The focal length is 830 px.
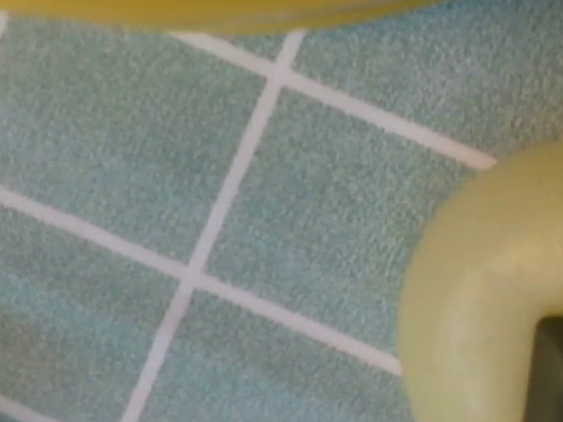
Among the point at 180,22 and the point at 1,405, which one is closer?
the point at 180,22

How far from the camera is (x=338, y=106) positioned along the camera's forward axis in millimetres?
134

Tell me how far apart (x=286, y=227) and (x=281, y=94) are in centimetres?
2.2

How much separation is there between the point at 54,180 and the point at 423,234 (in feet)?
0.213

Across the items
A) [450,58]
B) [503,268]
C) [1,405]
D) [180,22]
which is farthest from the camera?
[1,405]

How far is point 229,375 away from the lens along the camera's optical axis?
0.482ft

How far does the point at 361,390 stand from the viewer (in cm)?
14.4

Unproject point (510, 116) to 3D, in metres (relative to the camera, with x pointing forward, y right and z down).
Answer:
(0.131, 0.036, -0.015)

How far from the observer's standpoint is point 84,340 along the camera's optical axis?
150 mm

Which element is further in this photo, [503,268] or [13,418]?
[13,418]

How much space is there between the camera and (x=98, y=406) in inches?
5.99

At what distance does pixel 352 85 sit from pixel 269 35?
0.016 m

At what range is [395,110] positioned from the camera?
0.133 m

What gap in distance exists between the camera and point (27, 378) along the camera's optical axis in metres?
0.153

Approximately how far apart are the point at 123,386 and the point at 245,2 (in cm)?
9.6

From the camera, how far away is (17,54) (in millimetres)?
140

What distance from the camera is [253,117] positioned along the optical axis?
136 mm

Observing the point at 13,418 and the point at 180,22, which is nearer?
the point at 180,22

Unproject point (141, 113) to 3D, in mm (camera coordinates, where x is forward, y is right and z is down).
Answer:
(139, -24, -17)

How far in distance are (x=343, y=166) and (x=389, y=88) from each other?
0.015m

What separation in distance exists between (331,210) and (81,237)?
0.045 metres

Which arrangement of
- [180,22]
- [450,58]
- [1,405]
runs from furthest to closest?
[1,405]
[450,58]
[180,22]

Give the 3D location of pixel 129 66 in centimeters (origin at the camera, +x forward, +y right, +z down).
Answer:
(13.8, -2.6, -2.4)
